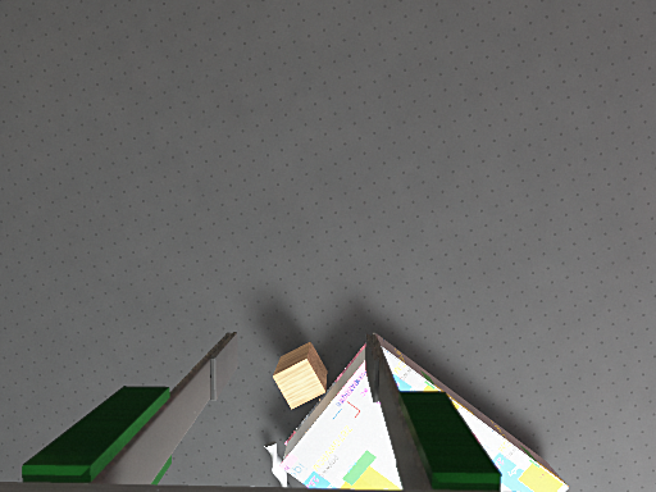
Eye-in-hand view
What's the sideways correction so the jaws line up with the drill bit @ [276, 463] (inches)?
1.6 left
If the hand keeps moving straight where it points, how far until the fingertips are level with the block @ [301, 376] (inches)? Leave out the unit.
4.0
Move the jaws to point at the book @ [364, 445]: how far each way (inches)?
1.8 right and 5.5 down
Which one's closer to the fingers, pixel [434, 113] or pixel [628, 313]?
pixel [434, 113]
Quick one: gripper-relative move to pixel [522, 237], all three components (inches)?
7.5 right, 1.9 up and 5.1 forward
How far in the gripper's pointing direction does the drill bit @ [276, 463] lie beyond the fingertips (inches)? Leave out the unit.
5.0
